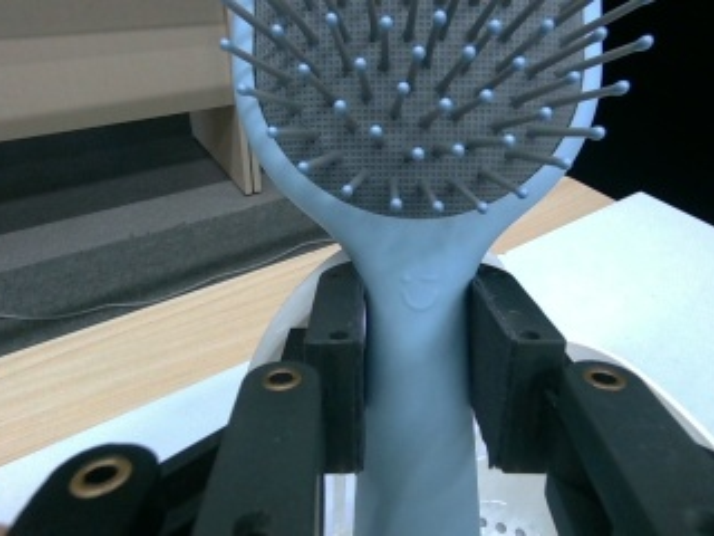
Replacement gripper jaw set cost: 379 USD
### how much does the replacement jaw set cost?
The replacement gripper jaw set costs 379 USD.

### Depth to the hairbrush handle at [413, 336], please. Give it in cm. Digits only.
9.2

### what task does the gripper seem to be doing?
Picking up or placing a hairbrush

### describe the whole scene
A black two-jaw gripper holds a light blue paddle hairbrush by its handle, with the bristles facing the camera. Behind it is a white container with small holes, on a pale surface with light wood nearby. Dark grey flooring and a beige panel show at the upper left, and the upper right is black.

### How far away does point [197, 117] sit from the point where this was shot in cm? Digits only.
198.5

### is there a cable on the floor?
Yes, a thin one

